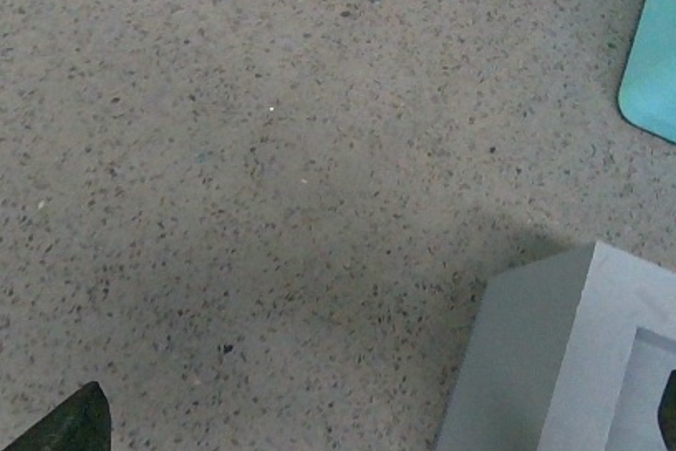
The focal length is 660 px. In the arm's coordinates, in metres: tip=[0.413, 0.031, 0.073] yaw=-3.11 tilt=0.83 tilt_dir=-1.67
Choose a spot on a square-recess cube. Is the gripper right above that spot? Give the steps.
Square-recess cube: pixel (550, 448)
Going straight down, the gripper lands at: (271, 447)
Error right in the picture ≈ 0.071 m
Error up in the picture ≈ -0.001 m
Picture right, in the arm's axes = (cos(yaw), sin(yaw)) = (cos(-3.11), sin(-3.11)) = (-1.000, -0.032)
Picture up, in the arm's axes = (-sin(yaw), cos(yaw)) = (0.032, -1.000)
Move = error right × picture right + error up × picture up = 0.071 × (-1.000, -0.032) + (-0.001) × (0.032, -1.000) = (-0.071, -0.001) m
Target = tip + move = (0.413, 0.031) + (-0.071, -0.001) = (0.342, 0.030) m
Length of the move = √((-0.071)² + (-0.001)²) = 0.071 m
Lined up (within 0.02 m)? 0.071 ≥ 0.02, so no
